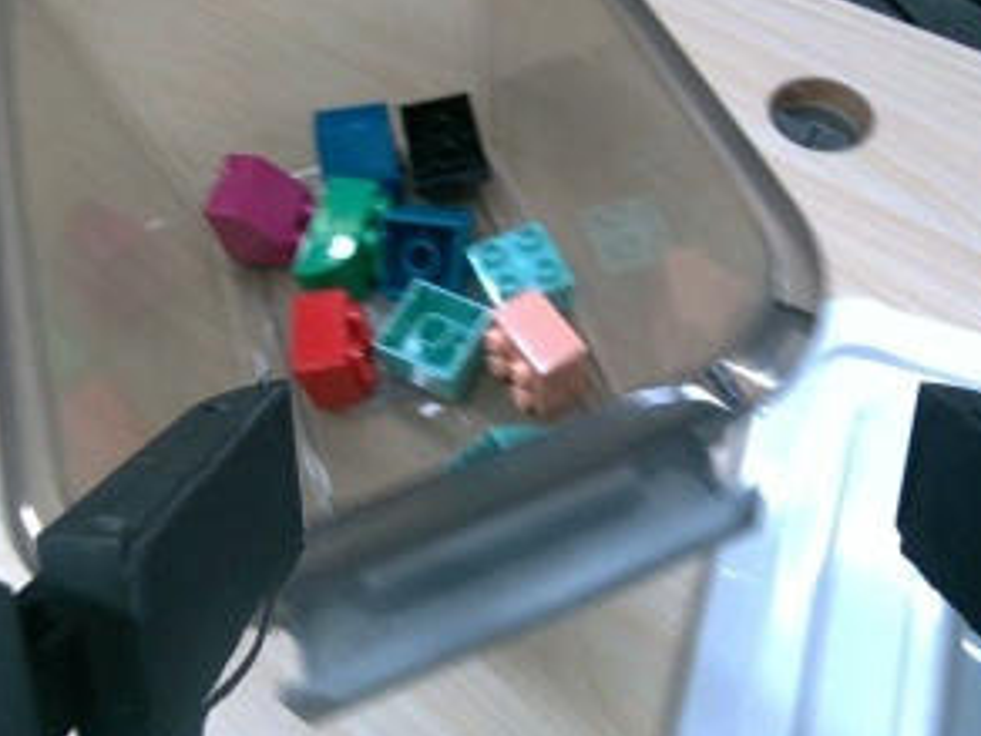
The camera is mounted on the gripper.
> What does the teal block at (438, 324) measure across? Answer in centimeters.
3.7 centimeters wide.
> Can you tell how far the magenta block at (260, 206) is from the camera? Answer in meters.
0.287 meters, roughly.
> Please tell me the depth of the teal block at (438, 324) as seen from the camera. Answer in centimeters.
Roughly 27.3 centimeters.
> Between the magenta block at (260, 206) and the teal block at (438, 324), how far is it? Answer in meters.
0.087 meters or so.
